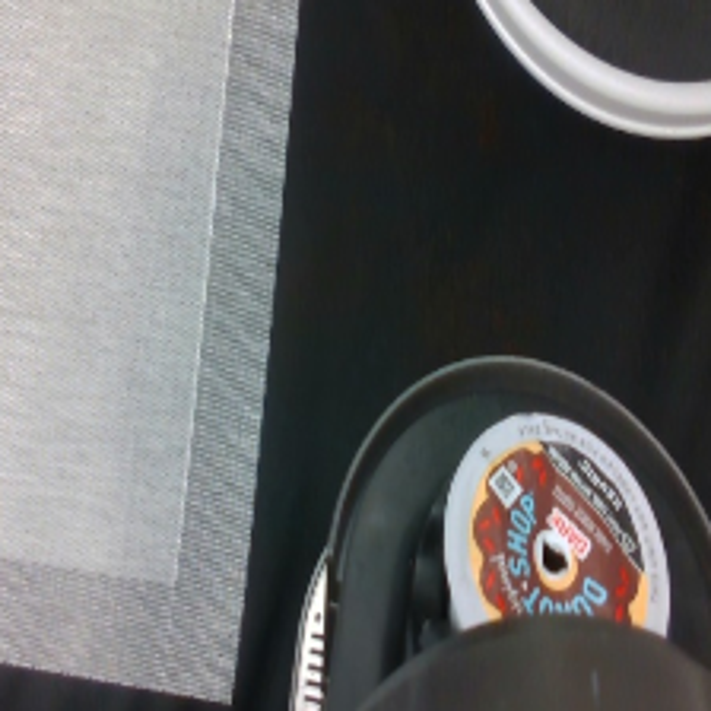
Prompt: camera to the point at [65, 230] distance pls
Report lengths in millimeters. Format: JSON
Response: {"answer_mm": 487}

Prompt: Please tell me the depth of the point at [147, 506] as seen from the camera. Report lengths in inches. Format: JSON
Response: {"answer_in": 18.5}

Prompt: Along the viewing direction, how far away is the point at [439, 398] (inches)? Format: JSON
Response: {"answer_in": 8.6}

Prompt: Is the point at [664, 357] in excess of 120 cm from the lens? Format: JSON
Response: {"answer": false}

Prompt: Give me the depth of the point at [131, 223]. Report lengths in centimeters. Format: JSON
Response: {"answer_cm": 48.7}

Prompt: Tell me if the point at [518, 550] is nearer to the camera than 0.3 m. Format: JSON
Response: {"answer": true}

